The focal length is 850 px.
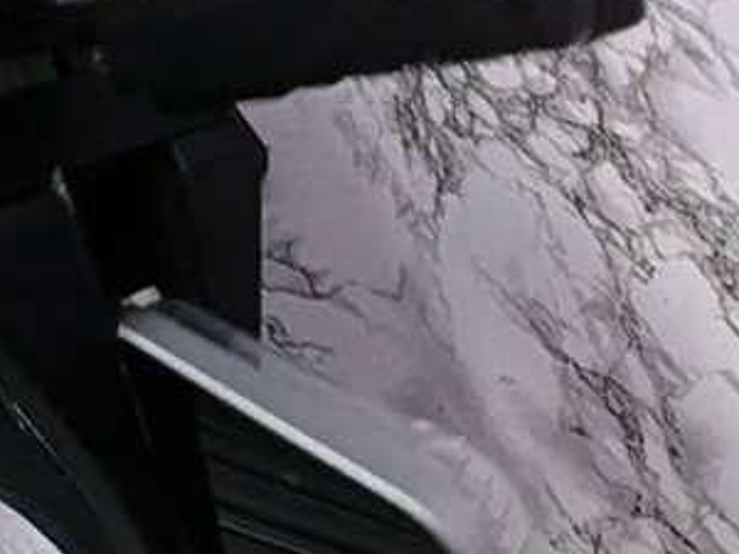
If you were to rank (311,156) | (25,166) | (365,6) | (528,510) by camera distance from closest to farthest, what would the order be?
(365,6) < (25,166) < (528,510) < (311,156)

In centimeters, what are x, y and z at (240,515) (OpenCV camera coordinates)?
(-1.9, 3.5, 12.0)

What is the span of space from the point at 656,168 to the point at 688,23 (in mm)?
145

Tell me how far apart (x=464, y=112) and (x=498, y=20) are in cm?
32.8

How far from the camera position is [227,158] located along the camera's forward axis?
0.138 meters

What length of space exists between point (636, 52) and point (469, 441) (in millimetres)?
264

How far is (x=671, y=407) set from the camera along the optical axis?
0.299m

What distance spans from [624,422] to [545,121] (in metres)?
0.160

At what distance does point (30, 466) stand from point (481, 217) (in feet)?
0.825

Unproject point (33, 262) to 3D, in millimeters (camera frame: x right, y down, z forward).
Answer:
(-44, -2, 105)

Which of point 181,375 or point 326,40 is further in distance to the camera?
point 181,375

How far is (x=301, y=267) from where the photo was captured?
12.70 inches

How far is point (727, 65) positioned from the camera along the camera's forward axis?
0.447 metres

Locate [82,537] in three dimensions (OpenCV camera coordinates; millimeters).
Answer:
(-45, 42, 126)

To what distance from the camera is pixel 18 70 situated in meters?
0.111

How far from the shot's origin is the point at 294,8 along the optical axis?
7.5 cm

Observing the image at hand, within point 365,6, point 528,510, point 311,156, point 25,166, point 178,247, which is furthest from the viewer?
point 311,156

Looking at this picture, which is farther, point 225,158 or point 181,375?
point 225,158

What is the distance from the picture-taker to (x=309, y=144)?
1.207ft

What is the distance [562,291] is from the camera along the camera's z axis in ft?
1.076

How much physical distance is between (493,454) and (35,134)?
0.208 meters

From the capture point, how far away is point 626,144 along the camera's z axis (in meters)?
0.391

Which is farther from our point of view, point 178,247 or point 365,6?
point 178,247
